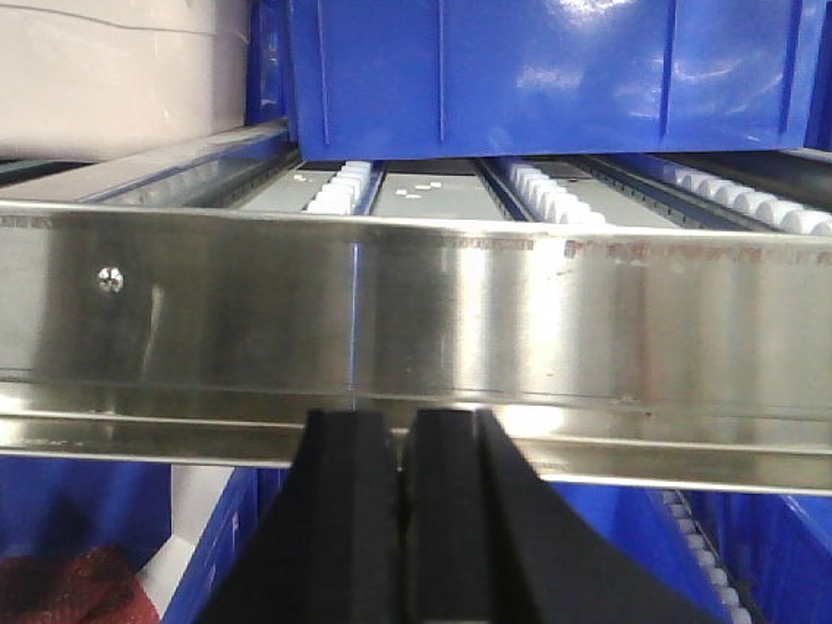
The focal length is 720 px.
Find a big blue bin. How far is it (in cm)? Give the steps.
Location: (636, 43)
Edges: (289, 52), (820, 38)
Span in the image = √((820 - 289)² + (52 - 38)²) = 531 px
Actual span ≈ 42.9 cm
Depth = focal length · actual span / span in the image = 720 · 42.9 / 531 = 58.2 cm
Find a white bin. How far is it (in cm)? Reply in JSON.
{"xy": [87, 47], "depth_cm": 49.8}
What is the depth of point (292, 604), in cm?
7.1
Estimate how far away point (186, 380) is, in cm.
26.5
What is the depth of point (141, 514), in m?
0.937
